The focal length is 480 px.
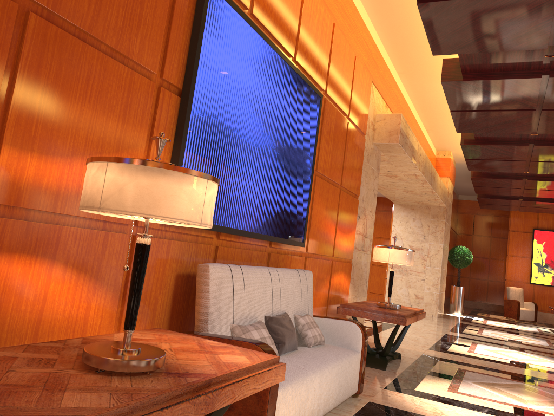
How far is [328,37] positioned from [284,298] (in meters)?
2.69

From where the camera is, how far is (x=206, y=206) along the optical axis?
159 cm

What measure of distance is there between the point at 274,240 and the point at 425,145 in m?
7.75

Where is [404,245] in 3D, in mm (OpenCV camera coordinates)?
(3283, 1443, 12300)

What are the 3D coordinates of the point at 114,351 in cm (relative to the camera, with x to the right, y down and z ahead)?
(-53, 53, 156)

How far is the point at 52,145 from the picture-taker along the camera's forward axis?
198 cm

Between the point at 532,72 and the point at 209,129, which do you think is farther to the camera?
the point at 532,72

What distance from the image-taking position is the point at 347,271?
582cm

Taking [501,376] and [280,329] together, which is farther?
[501,376]

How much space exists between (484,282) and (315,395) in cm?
1666

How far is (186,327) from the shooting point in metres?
2.90

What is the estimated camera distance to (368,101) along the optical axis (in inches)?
244

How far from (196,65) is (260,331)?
159 centimetres

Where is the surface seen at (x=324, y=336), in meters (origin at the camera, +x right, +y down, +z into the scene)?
(0.39, 1.20, 3.93)

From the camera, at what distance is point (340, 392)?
3.27 metres

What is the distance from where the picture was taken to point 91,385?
1.36 metres

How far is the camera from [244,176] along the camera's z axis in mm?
3319

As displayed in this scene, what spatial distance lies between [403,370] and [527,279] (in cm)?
1207

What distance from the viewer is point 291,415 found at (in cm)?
253

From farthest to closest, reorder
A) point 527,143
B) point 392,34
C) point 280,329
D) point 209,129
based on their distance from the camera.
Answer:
point 527,143 > point 392,34 > point 280,329 > point 209,129

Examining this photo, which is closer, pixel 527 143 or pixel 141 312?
pixel 141 312

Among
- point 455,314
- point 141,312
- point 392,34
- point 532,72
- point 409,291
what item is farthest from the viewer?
point 455,314

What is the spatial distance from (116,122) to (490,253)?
17.9 meters
